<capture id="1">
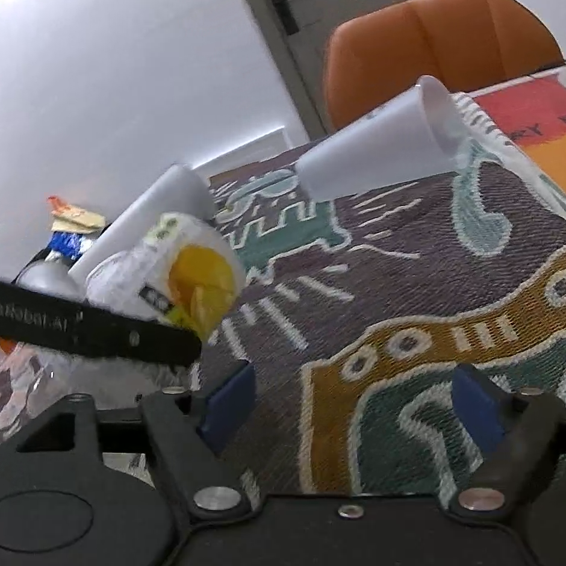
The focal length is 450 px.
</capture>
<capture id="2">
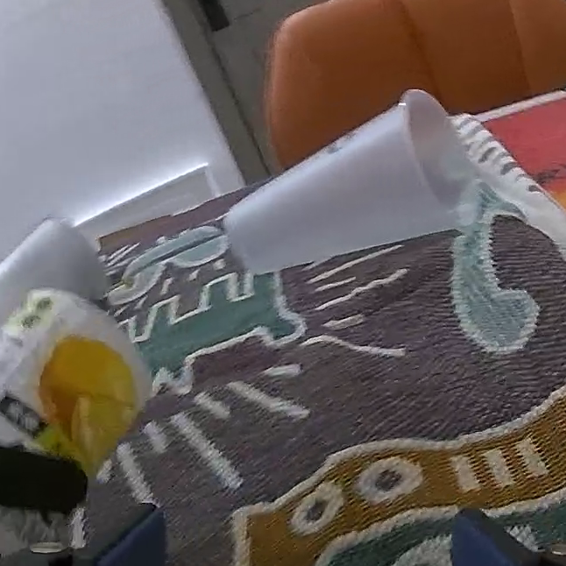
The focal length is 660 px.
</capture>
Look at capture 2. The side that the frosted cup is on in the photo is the right.
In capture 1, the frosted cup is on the right.
